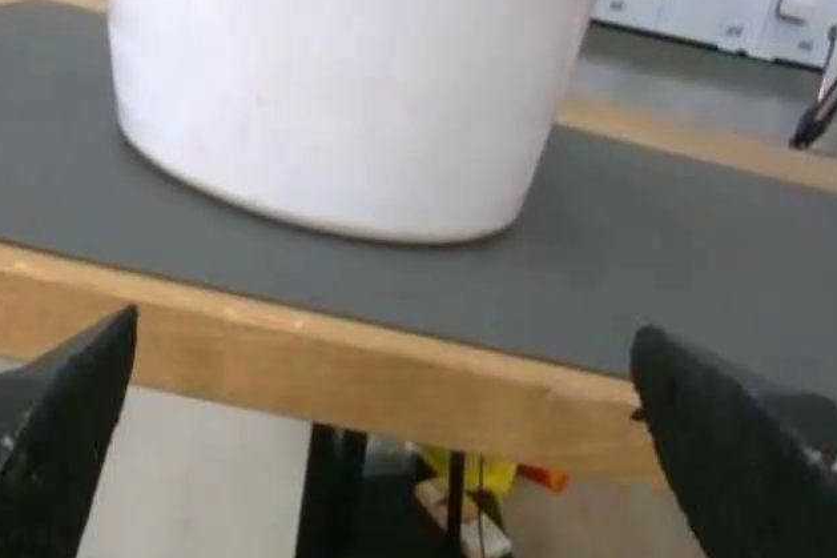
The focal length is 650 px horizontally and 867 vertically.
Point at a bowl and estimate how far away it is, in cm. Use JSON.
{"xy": [333, 67], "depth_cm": 21.5}
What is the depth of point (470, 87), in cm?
22.7
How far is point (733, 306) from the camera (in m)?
0.273
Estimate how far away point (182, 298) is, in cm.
19.0
